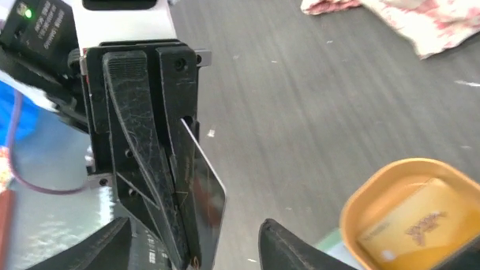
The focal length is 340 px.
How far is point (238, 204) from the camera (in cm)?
42.3
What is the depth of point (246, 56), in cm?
48.9
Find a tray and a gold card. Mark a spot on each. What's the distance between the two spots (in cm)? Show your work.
Tray: at (402, 178), depth ≈ 29.7 cm
Gold card: at (434, 221), depth ≈ 28.2 cm
Offset across the image ≈ 4.1 cm
Depth offset = 29.7 − 28.2 = 1.5 cm
Straight-line distance = √(offset across the image² + depth offset²) = √(4.1² + 1.5²) = 4.4 cm
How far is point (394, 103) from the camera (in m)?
0.343
